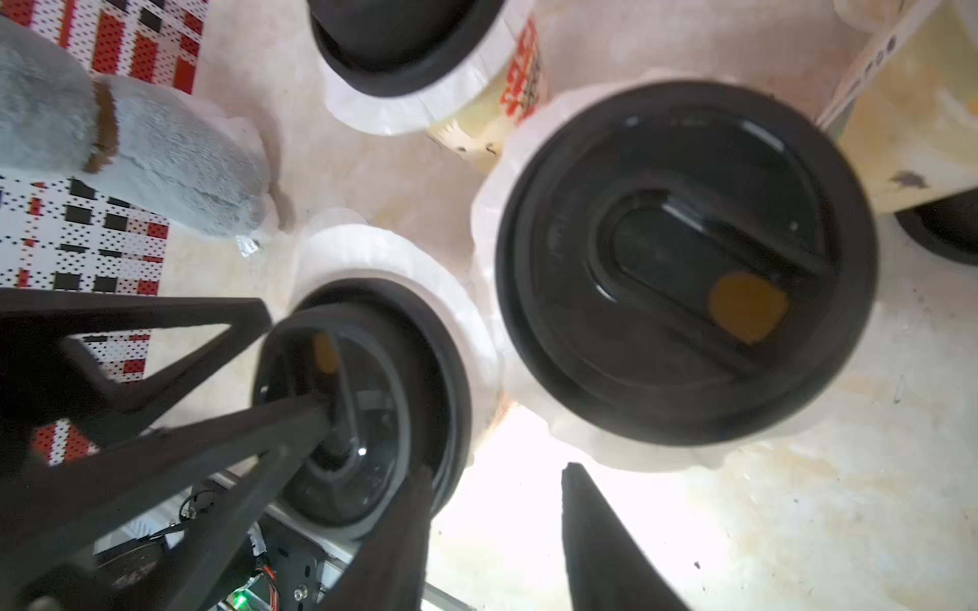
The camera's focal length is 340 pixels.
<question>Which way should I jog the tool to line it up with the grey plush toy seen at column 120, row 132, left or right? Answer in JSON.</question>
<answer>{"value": "left"}</answer>
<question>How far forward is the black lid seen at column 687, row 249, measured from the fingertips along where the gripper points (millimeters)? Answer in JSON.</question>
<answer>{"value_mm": 17}</answer>
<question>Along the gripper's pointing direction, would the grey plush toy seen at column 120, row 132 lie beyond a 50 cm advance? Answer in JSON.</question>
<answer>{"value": false}</answer>
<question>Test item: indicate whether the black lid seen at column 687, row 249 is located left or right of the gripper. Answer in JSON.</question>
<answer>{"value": "right"}</answer>
